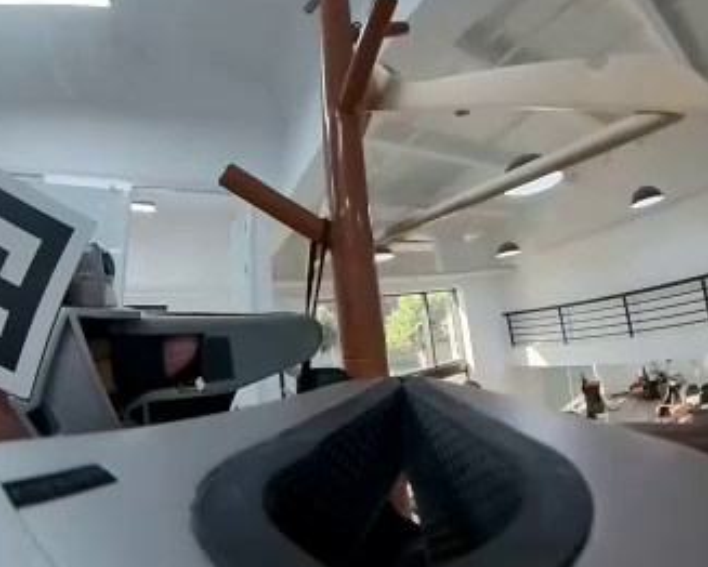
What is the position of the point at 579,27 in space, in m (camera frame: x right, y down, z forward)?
(2.168, -2.445, 2.100)

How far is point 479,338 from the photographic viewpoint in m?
7.105

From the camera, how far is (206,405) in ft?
0.516

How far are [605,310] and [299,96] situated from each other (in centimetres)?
590.5

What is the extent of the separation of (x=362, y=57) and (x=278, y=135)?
3.006 meters

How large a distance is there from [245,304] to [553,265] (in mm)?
5588

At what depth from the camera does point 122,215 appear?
2.368m

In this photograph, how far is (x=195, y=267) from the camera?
4567mm

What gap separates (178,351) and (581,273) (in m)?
6.594

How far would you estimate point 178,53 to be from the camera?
98.07 inches

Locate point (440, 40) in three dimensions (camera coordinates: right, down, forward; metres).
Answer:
(0.299, -0.883, 0.956)

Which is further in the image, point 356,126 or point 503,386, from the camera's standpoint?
point 503,386

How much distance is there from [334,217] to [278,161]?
2.877 m

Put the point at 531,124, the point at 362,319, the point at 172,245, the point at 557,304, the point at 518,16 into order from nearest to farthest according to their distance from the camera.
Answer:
the point at 362,319 < the point at 518,16 < the point at 531,124 < the point at 172,245 < the point at 557,304

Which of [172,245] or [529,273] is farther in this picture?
[529,273]

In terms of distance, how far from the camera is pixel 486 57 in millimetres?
2452

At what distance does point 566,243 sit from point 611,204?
1216mm

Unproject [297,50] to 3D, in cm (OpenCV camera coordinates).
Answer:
(-54.8, -196.6, 238.4)

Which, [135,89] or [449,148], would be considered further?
[449,148]

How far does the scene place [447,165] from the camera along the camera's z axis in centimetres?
468.6

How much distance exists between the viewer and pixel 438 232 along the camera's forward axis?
5.969 metres

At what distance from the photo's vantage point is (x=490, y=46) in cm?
238.7

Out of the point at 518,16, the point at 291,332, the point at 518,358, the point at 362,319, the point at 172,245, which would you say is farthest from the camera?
the point at 518,358
